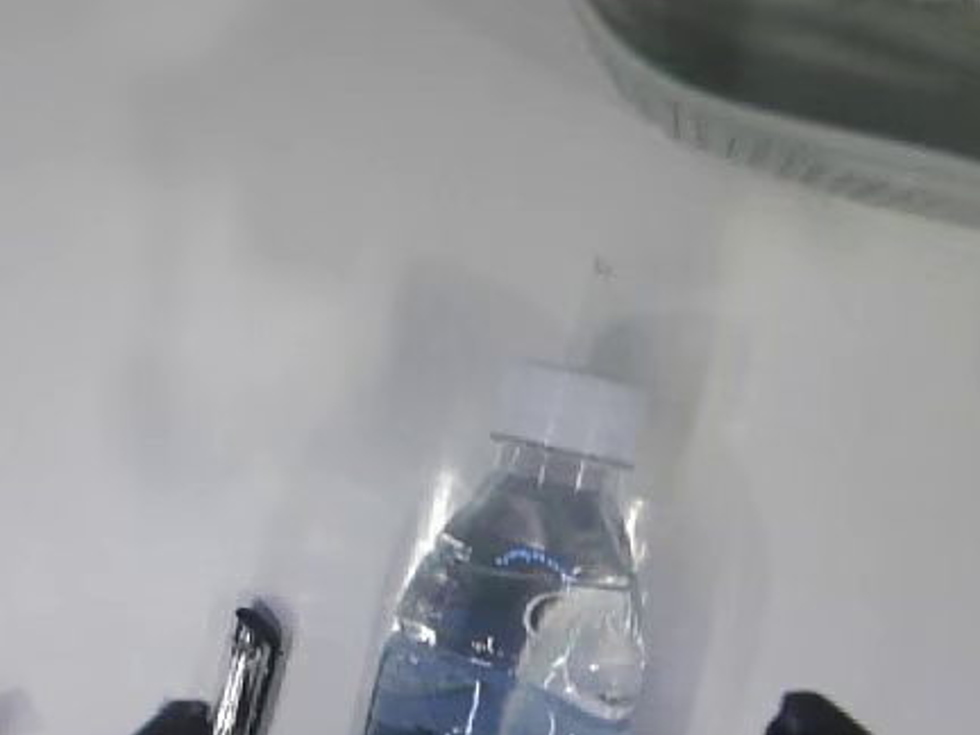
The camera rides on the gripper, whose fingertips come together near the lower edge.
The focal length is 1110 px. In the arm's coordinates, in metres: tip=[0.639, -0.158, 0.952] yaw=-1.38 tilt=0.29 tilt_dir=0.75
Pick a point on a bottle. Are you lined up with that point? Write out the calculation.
Bottle: at (513, 661)
Spot straight below the gripper: (556, 519)
Error right in the picture ≈ -0.007 m
Error up in the picture ≈ -0.027 m
Picture right, in the arm's axes = (cos(yaw), sin(yaw)) = (cos(-1.38), sin(-1.38)) = (0.190, -0.982)
Picture up, in the arm's axes = (-sin(yaw), cos(yaw)) = (0.982, 0.190)
Move = error right * picture right + error up * picture up = -0.007 * (0.190, -0.982) + (-0.027) * (0.982, 0.190) = (-0.028, 0.002) m
New position = tip + move = (0.639, -0.158) + (-0.028, 0.002) = (0.611, -0.156) m
Distance to move = sqrt((-0.028)^2 + 0.002^2) = 0.028 m
Lined up (within 0.02 m)? 0.028 >= 0.02, so no
